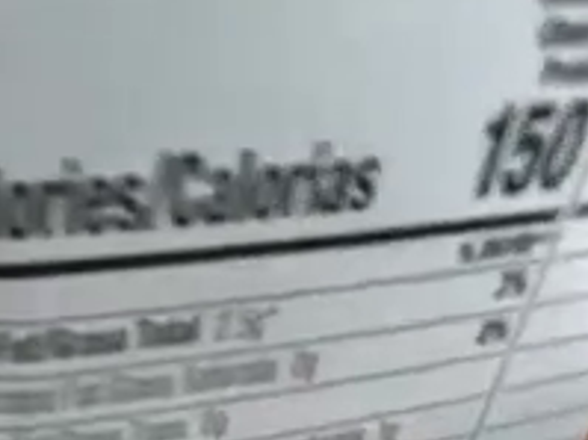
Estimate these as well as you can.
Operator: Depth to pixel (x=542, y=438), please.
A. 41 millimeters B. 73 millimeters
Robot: B
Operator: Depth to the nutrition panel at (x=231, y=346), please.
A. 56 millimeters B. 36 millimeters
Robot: A
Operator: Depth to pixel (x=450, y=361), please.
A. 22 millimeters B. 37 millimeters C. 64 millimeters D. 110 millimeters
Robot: C
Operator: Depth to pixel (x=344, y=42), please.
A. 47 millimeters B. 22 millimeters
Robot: A
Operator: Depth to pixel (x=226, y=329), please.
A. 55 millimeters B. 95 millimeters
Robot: A
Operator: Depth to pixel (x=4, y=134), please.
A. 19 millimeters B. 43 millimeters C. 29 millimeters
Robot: B
